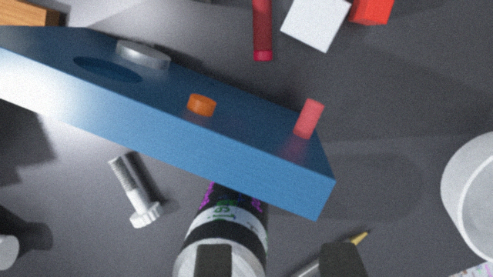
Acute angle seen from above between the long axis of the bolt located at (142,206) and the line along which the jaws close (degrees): 64
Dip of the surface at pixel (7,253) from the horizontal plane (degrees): 90
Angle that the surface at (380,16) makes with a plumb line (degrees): 89
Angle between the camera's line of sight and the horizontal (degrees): 73
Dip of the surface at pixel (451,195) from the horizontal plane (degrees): 82
